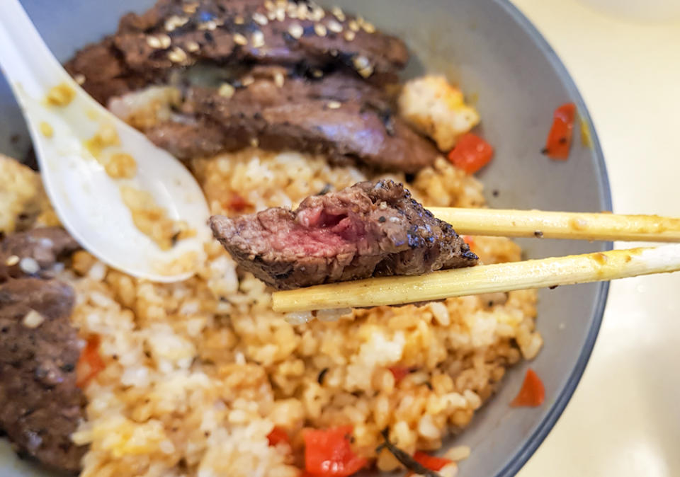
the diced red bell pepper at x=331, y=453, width 1.4 centimeters
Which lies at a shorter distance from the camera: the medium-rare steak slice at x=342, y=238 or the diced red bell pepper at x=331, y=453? the medium-rare steak slice
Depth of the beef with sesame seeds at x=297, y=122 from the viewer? 16.5 centimeters
